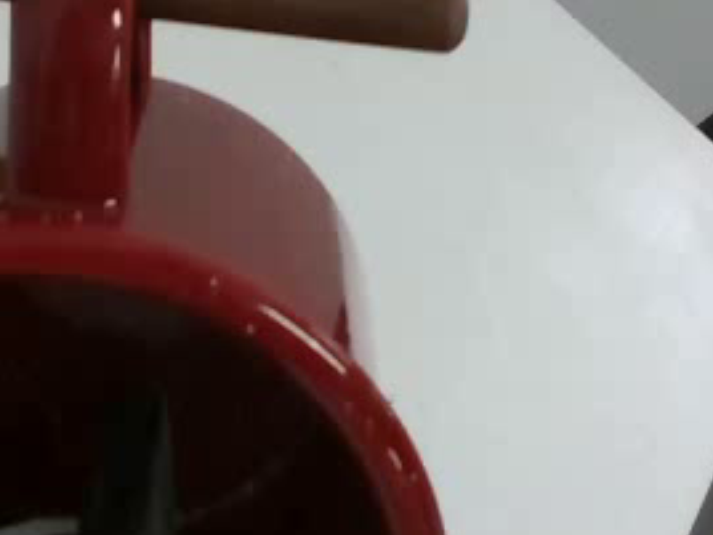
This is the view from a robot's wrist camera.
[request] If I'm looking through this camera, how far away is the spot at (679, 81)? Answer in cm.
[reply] About 116.9 centimetres
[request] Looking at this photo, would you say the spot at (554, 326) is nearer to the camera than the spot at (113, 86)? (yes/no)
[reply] No
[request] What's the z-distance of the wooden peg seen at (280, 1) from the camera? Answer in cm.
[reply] About 20.3 centimetres
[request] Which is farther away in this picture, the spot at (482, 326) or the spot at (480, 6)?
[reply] The spot at (480, 6)
